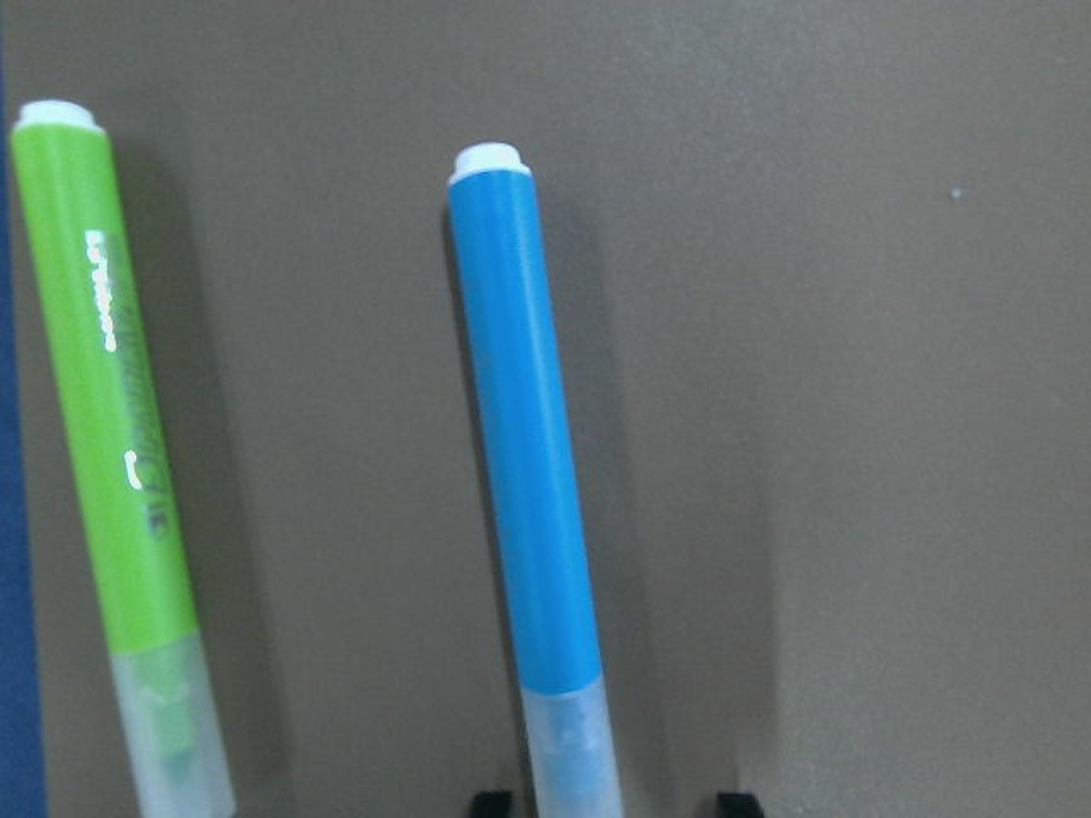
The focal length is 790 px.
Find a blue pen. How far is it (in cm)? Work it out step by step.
Position in the image: (522, 476)
Opposite edges: (489, 489), (575, 477)
Span in pixels = √((575 - 489)² + (489 - 477)²) = 87 px
Physical span ≈ 1.6 cm
Depth = focal length · physical span / span in pixels = 790 · 1.6 / 87 = 14.5 cm
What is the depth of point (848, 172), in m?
0.152
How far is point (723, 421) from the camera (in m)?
0.152
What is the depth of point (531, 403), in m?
0.136
